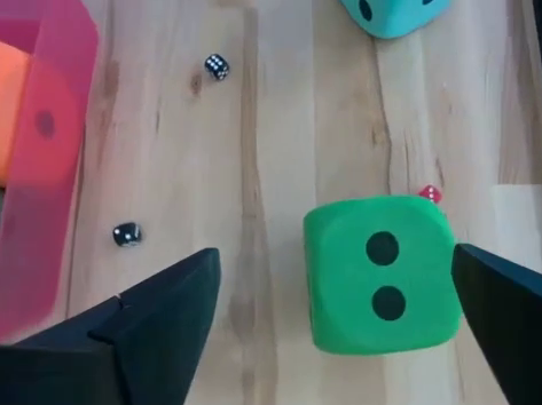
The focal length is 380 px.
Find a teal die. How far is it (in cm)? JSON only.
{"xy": [389, 17], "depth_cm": 26.7}
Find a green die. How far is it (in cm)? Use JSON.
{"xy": [378, 239], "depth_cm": 19.0}
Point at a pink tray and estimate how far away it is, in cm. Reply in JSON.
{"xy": [45, 26], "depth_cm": 23.0}
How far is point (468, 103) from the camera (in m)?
0.291
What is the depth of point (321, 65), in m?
0.295
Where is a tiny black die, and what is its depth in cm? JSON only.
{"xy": [126, 232], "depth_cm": 25.4}
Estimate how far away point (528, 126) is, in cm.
28.8
